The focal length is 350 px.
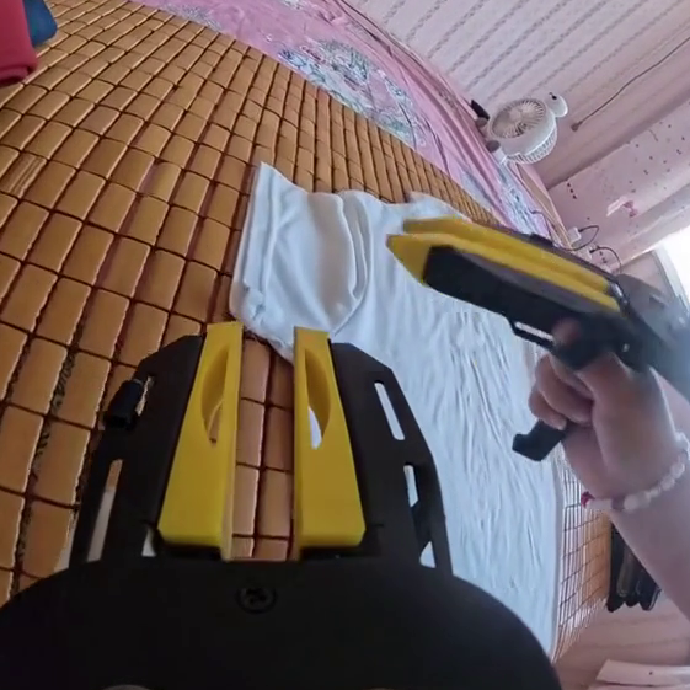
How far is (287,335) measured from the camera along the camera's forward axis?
23.0cm

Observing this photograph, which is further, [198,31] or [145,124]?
[198,31]

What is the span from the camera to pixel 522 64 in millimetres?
1209

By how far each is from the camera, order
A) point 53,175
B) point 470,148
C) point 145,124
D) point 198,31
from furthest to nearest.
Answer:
point 470,148, point 198,31, point 145,124, point 53,175

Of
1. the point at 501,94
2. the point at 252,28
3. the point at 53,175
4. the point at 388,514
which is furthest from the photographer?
the point at 501,94

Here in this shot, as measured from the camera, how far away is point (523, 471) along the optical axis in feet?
1.299

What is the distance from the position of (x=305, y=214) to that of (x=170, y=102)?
0.166m

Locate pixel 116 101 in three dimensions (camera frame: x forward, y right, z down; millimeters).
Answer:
(199, -180, -204)

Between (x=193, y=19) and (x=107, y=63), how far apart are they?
0.226 meters

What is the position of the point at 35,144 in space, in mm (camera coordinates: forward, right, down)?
(147, -207, -140)

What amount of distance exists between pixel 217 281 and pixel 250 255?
3.2 centimetres

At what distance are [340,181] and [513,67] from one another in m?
1.643

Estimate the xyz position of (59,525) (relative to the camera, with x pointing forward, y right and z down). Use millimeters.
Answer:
(111, -126, 88)

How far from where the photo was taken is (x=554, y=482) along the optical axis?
44.7 cm

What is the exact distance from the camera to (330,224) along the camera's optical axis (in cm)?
28.9

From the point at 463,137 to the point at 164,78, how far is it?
2.645 feet

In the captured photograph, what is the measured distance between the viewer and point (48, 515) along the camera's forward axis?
109mm

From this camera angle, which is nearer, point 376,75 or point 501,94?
point 376,75

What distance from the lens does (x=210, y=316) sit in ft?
0.659

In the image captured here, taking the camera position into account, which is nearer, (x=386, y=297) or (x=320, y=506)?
(x=320, y=506)

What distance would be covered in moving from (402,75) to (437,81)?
0.356m

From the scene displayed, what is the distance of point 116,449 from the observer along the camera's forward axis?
0.217ft

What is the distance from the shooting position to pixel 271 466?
0.195 metres
